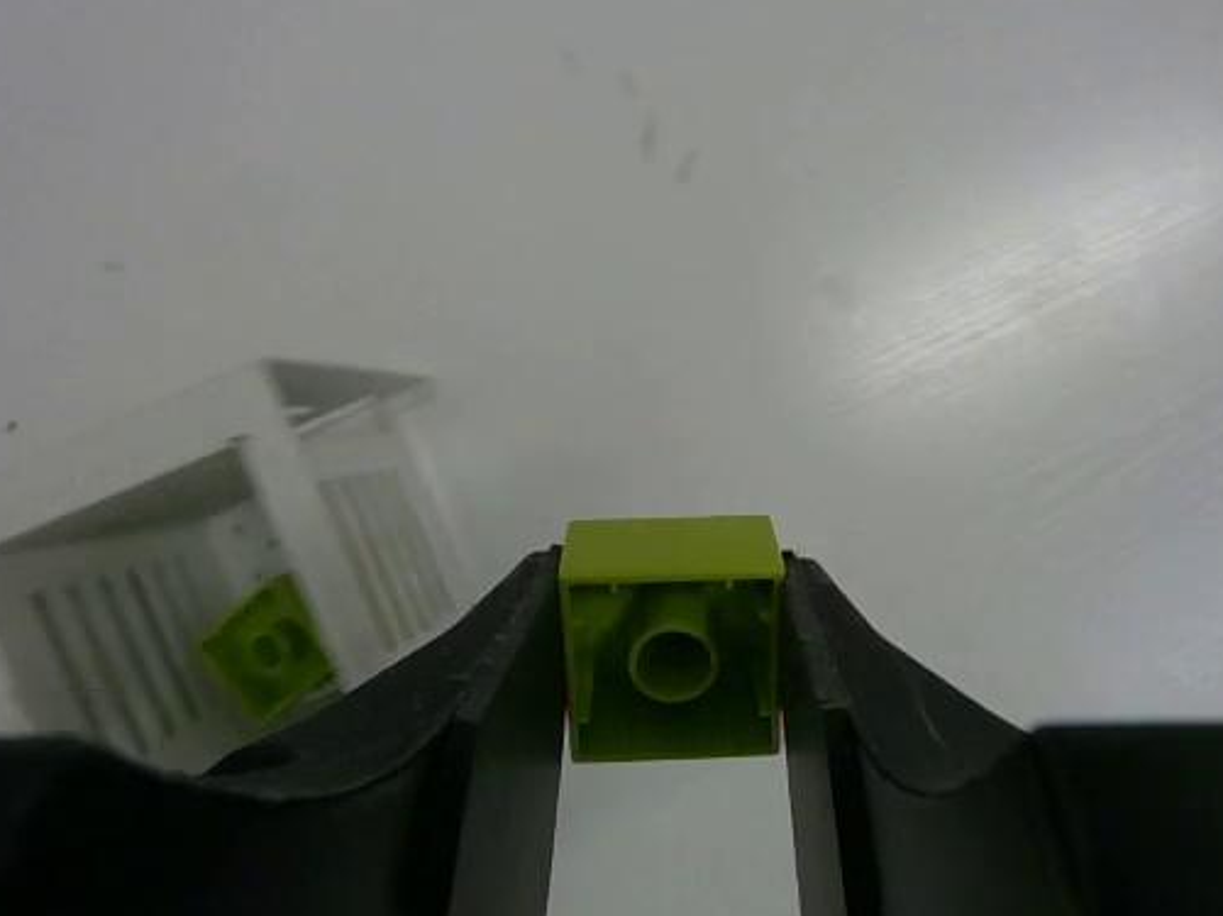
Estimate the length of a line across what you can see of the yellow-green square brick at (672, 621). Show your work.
True size ≈ 3.6 cm
Edges: (669, 520), (678, 759)
Size in the image = √((678 - 669)² + (759 - 520)²) = 239 px
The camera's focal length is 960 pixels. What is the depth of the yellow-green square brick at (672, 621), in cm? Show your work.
Distance from the camera = focal length · true size / size in the image = 960 · 3.6 / 239 = 14.5 cm
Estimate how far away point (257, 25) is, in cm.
34.5
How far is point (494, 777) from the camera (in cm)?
9.3
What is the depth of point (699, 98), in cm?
34.3
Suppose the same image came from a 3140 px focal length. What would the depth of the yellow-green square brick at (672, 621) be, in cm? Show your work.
Distance from the camera = focal length · true size / size in the image = 3140 · 3.6 / 239 = 47.3 cm
